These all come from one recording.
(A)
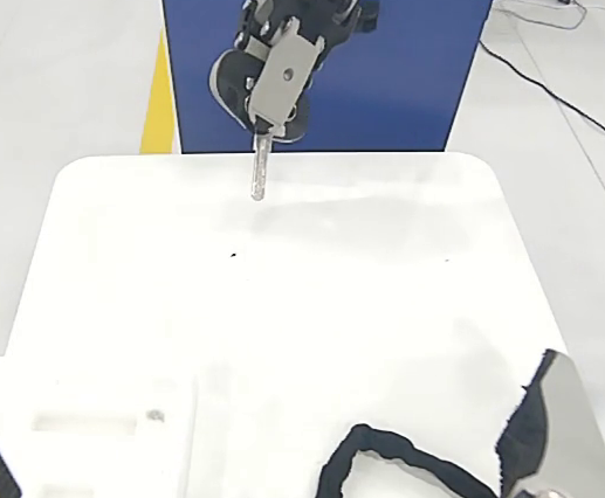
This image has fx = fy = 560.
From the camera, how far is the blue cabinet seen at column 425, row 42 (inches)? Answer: 30.3 inches
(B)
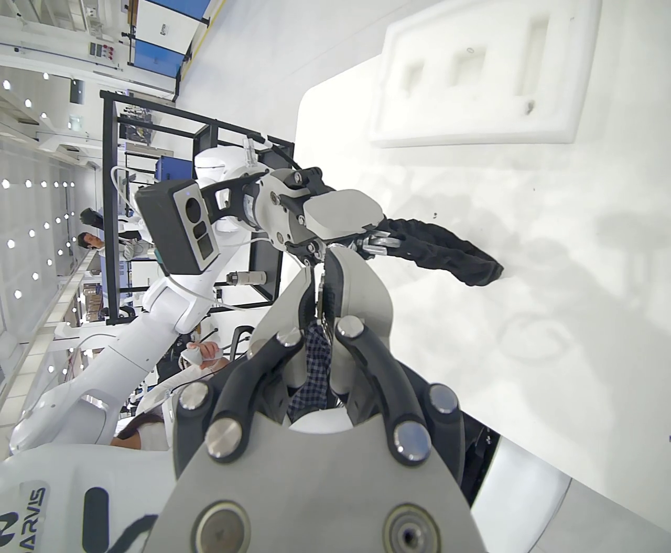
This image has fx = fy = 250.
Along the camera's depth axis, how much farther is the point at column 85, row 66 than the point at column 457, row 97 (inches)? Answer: 134.5 inches
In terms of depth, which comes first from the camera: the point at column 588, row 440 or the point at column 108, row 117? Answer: the point at column 588, row 440
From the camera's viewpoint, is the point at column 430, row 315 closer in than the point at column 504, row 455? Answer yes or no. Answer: yes
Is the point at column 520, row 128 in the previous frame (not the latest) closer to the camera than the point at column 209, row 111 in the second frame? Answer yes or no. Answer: yes
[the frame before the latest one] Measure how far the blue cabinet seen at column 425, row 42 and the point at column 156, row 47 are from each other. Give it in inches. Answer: 64.6 inches
